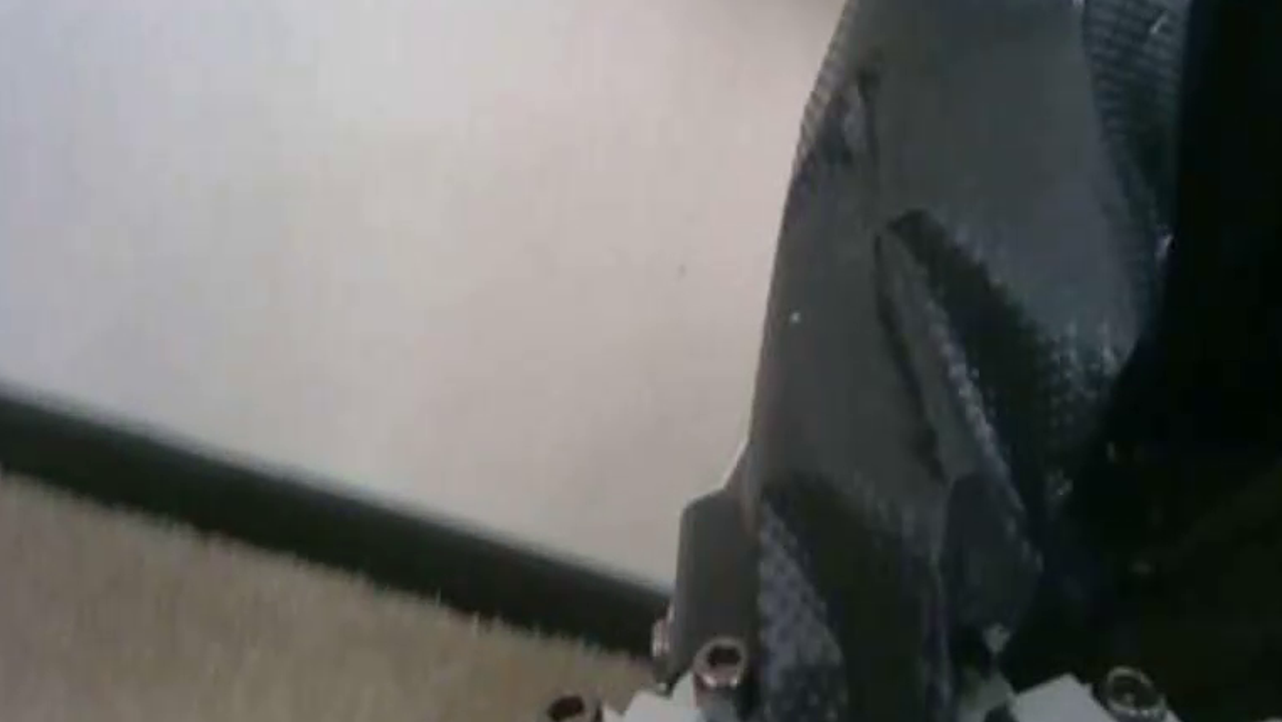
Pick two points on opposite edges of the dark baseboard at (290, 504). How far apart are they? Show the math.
Actual size ~ 4.8 cm
Edge pixels: (277, 552), (298, 479)
Size in pixels = sqrt((298 - 277)**2 + (552 - 479)**2) = 76 px
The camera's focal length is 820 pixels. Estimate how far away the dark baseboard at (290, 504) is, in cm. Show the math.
Distance from the camera = focal length * actual size / size in pixels = 820 * 4.8 / 76 = 51.8 cm
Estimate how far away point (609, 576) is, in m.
0.557
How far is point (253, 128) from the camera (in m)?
0.398
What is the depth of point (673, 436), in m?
0.497
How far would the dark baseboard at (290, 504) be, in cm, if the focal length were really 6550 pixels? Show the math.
Distance from the camera = focal length * actual size / size in pixels = 6550 * 4.8 / 76 = 413.7 cm
